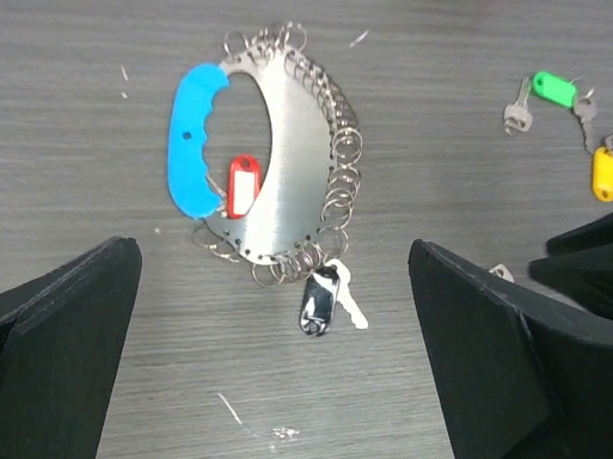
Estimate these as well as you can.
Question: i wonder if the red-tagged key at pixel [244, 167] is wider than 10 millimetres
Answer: Yes

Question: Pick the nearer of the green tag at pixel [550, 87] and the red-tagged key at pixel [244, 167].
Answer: The red-tagged key

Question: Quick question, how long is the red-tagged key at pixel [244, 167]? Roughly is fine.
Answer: Approx. 4 centimetres

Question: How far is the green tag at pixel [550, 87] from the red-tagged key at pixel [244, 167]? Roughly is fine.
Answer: Approx. 27 centimetres

